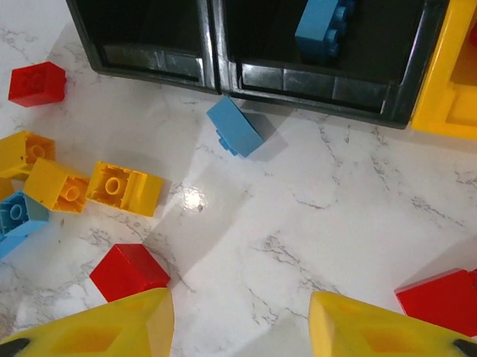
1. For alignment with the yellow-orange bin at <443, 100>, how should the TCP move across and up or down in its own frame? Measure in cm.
right 10.2 centimetres / up 3.8 centimetres
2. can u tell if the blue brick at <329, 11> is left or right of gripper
right
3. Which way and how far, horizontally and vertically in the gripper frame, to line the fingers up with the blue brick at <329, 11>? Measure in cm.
right 5.4 centimetres / up 8.1 centimetres
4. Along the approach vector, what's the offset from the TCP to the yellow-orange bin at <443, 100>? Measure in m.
0.101 metres
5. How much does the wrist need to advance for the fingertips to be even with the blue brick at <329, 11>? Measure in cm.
16.4 centimetres
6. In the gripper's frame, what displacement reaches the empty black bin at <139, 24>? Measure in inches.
left 3.6 inches / up 2.9 inches / forward 9.8 inches
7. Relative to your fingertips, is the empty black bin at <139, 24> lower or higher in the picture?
higher
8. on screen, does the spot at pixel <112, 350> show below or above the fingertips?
below
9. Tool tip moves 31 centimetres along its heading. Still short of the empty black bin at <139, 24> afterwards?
no
